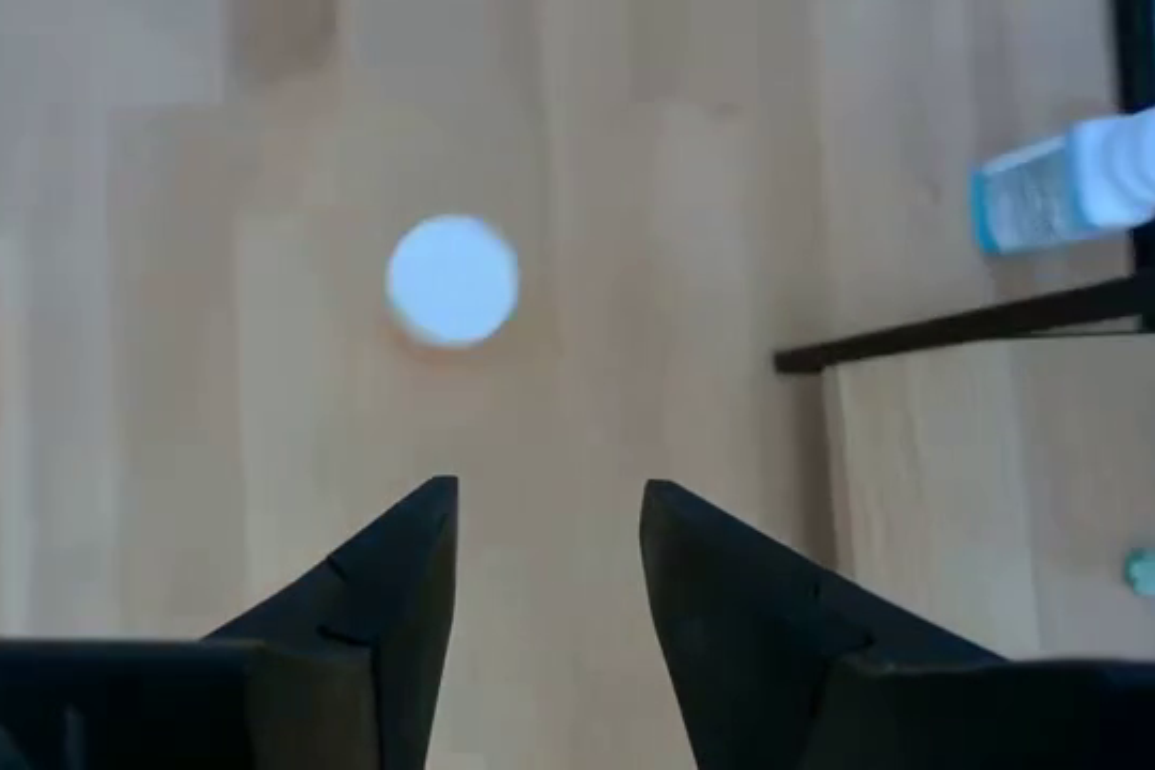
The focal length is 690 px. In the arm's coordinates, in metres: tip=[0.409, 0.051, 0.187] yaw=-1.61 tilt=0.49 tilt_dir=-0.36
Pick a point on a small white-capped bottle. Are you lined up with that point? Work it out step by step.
Small white-capped bottle: pixel (1074, 189)
Spot straight below the gripper: (441, 485)
Offset right in the image ≈ 0.277 m
Offset up in the image ≈ 0.129 m
Image right, in the arm's axes = (cos(yaw), sin(yaw)) = (cos(-1.61), sin(-1.61)) = (-0.039, -0.999)
Image up, in the arm's axes = (-sin(yaw), cos(yaw)) = (0.999, -0.039)
Move = offset right * image right + offset up * image up = 0.277 * (-0.039, -0.999) + 0.129 * (0.999, -0.039) = (0.118, -0.282) m
New position = tip + move = (0.409, 0.051) + (0.118, -0.282) = (0.527, -0.231) m
Distance to move = sqrt(0.118^2 + (-0.282)^2) = 0.306 m
Lined up (within 0.02 m)? 0.306 >= 0.02, so no
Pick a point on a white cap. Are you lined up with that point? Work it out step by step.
White cap: pixel (452, 281)
Spot straight below the gripper: (441, 485)
Offset right in the image ≈ -0.003 m
Offset up in the image ≈ 0.072 m
Image right, in the arm's axes = (cos(yaw), sin(yaw)) = (cos(-1.61), sin(-1.61)) = (-0.039, -0.999)
Image up, in the arm's axes = (-sin(yaw), cos(yaw)) = (0.999, -0.039)
Move = offset right * image right + offset up * image up = -0.003 * (-0.039, -0.999) + 0.072 * (0.999, -0.039) = (0.072, 0.000) m
New position = tip + move = (0.409, 0.051) + (0.072, 0.000) = (0.481, 0.051) m
Distance to move = sqrt(0.072^2 + 0.000^2) = 0.072 m
Lined up (within 0.02 m)? 0.072 >= 0.02, so no
